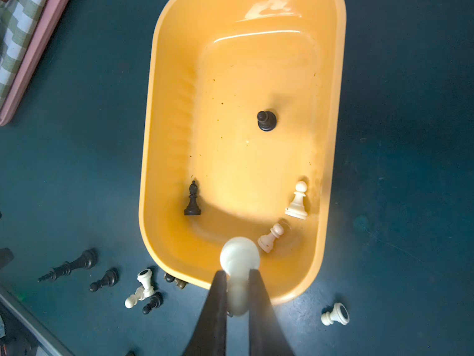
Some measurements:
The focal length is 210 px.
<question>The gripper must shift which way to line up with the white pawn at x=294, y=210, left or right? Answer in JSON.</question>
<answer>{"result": "right"}</answer>
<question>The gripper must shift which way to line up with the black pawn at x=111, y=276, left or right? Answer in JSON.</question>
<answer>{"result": "left"}</answer>
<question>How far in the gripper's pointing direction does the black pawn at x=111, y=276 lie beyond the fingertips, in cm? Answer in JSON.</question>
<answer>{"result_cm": 13.3}</answer>
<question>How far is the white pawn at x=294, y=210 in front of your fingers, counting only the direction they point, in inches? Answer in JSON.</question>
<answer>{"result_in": 3.8}</answer>
